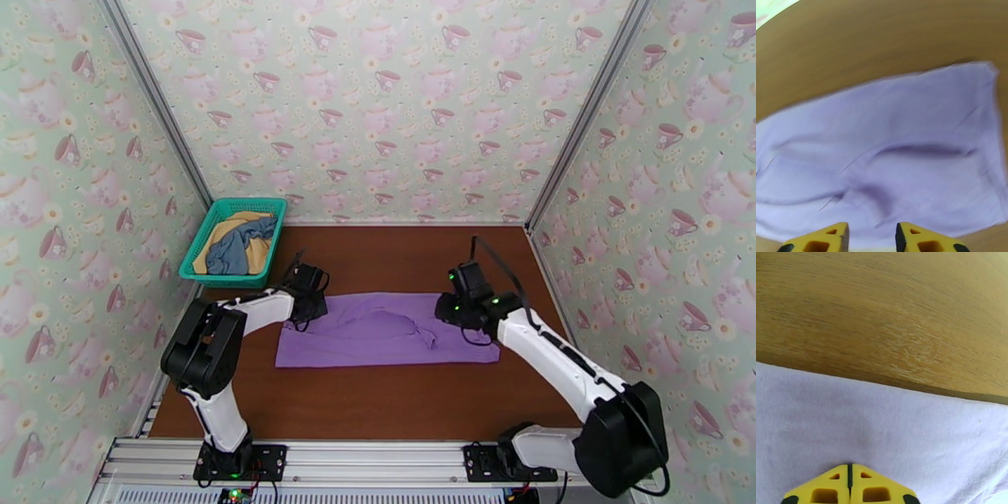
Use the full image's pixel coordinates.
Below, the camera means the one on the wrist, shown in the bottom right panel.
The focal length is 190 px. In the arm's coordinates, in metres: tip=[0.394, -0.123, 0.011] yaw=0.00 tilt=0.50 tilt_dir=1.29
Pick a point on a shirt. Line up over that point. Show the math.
Shirt: at (838, 427)
Spot straight below the gripper: (858, 469)
Gap right in the image ≈ -0.010 m
Gap up in the image ≈ 0.023 m
Image right, in the arm's axes = (cos(yaw), sin(yaw)) = (cos(0.00), sin(0.00)) = (1.000, 0.000)
Image up, in the arm's axes = (-sin(yaw), cos(yaw)) = (0.000, 1.000)
Move = gap right × image right + gap up × image up = -0.010 × (1.000, 0.000) + 0.023 × (0.000, 1.000) = (-0.010, 0.023) m
New position = tip + move = (0.394, -0.123) + (-0.010, 0.023) = (0.384, -0.100) m
Length of the move = √((-0.010)² + 0.023²) = 0.025 m
Lined up to begin with (within 0.02 m)? 0.025 ≥ 0.02, so no
